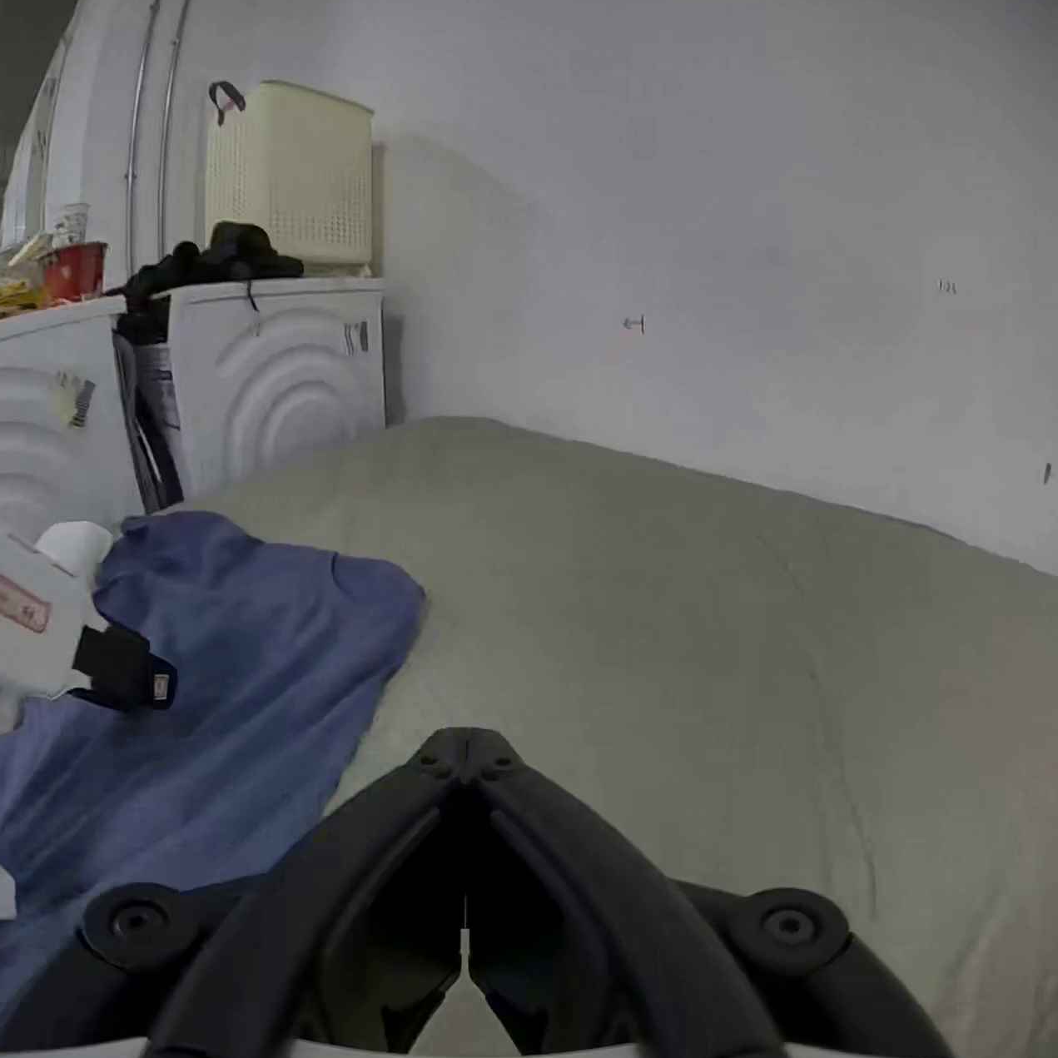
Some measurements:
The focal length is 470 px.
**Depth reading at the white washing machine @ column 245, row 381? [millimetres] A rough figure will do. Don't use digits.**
eight hundred seven millimetres

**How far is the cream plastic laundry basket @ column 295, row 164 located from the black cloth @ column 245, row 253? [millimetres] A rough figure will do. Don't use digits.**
two hundred ninety-eight millimetres

